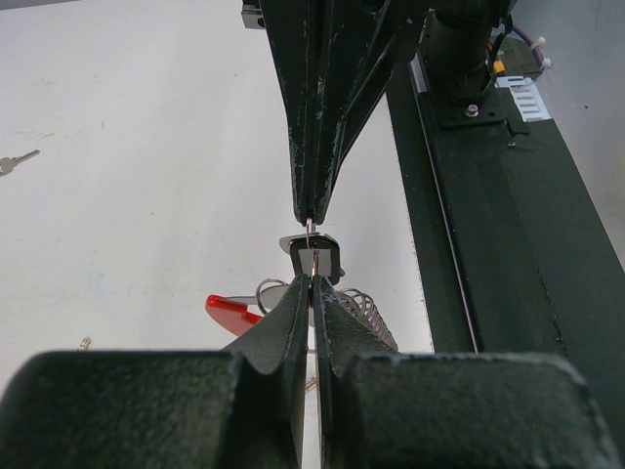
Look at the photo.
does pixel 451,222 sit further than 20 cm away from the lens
yes
